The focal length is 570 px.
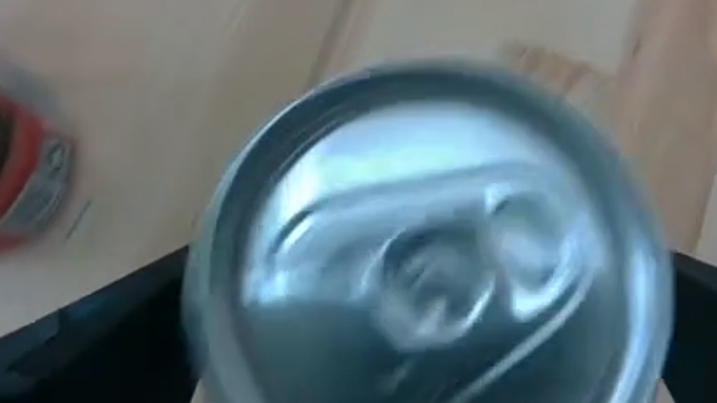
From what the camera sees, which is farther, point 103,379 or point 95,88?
point 95,88

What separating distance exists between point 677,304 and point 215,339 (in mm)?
73

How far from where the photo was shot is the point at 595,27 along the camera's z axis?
0.20m

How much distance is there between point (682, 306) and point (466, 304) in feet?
0.12

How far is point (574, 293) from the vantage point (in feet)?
0.29

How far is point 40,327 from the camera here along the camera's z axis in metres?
0.07

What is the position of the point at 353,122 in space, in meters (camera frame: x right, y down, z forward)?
(-0.001, -0.013, 0.091)

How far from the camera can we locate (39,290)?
0.19 meters

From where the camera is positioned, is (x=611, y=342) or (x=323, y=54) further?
(x=323, y=54)

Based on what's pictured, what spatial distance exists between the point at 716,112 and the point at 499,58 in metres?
0.08

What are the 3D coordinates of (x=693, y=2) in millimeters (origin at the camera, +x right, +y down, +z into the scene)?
(126, -75, 203)

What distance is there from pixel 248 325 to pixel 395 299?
0.074 ft

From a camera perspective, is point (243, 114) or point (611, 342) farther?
point (243, 114)

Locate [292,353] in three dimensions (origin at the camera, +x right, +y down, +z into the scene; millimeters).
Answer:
(-10, 23, 87)

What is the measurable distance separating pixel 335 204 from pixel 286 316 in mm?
19

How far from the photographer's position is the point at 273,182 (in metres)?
0.09

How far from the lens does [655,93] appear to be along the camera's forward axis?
19.8cm

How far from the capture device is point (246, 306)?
8.8cm

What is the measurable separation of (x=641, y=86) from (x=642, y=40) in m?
0.02

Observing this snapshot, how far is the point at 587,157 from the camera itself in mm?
89

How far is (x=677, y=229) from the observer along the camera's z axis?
0.19 m
